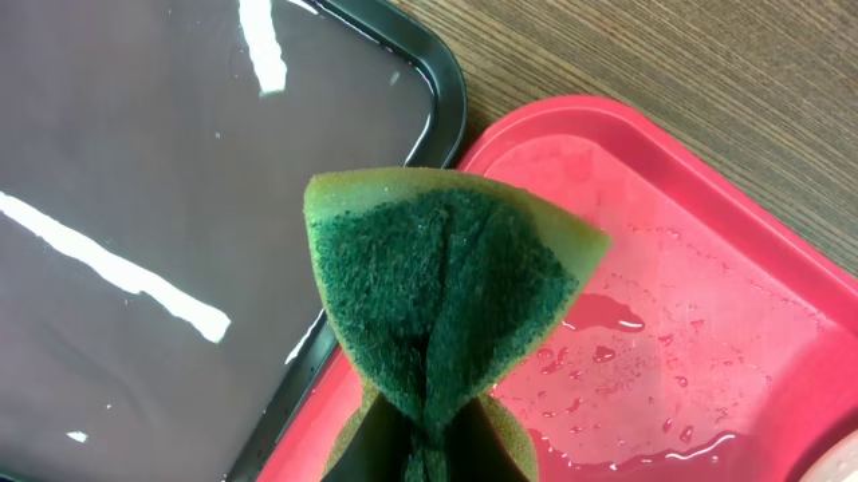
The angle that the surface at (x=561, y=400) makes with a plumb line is 89°.
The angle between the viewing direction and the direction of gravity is 17°.
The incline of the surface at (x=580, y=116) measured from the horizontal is 54°.
